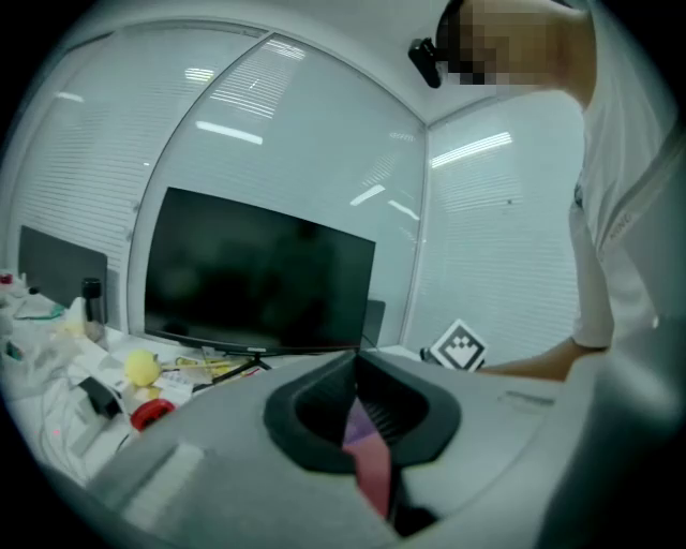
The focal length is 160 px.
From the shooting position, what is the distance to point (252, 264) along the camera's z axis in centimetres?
36.6

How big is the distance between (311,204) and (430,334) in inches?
34.29

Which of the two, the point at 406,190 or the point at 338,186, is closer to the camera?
the point at 338,186

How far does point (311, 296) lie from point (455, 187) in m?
0.97

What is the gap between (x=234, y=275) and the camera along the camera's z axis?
346 millimetres

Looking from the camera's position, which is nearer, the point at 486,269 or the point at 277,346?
the point at 277,346

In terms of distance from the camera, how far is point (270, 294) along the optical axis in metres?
0.39

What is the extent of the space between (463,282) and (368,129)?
3.095ft

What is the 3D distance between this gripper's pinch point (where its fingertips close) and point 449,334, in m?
0.17

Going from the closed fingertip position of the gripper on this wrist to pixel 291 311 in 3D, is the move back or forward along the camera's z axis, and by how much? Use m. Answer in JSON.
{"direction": "forward", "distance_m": 0.306}

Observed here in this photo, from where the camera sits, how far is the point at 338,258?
47.6cm

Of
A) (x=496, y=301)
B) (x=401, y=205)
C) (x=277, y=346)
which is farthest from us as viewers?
(x=401, y=205)

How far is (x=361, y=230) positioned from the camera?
729 mm

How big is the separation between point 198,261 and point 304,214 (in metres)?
0.39

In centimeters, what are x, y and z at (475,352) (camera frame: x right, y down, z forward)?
(17.9, 11.2, 18.2)

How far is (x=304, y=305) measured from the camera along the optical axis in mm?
434

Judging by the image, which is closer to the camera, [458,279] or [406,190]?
[458,279]

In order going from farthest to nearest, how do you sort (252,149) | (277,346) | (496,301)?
(496,301), (252,149), (277,346)

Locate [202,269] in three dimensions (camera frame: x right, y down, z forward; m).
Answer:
(-0.352, -0.009, 0.308)

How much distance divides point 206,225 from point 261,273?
0.604 feet

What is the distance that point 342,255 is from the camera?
0.48 metres

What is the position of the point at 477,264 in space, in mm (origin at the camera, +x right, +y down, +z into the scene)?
(609, -43, 654)

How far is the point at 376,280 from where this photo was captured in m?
0.80

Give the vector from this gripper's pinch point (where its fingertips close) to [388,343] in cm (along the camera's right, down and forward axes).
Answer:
(21.8, 35.5, 76.9)

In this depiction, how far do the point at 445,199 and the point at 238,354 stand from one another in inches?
48.87

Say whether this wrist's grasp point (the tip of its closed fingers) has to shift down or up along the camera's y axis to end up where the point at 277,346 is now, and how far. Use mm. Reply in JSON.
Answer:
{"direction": "down", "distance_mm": 148}

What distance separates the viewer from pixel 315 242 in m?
0.44
